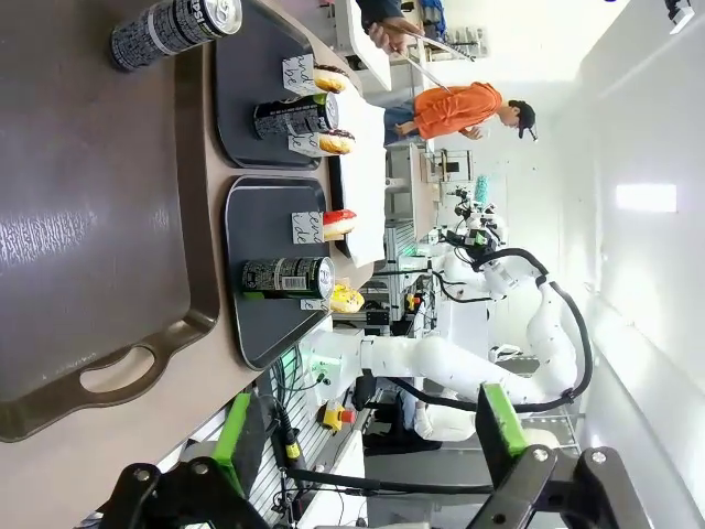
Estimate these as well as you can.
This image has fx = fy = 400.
* **closest between pixel 332,163 and pixel 635,165:** Pixel 332,163
* **pixel 316,186 or pixel 153,88 farther away:** Pixel 316,186
* **pixel 129,416 depth (from camera):** 0.306m
* **pixel 164,293 camera depth:** 0.358m
* **pixel 611,507 camera distance:** 0.063m
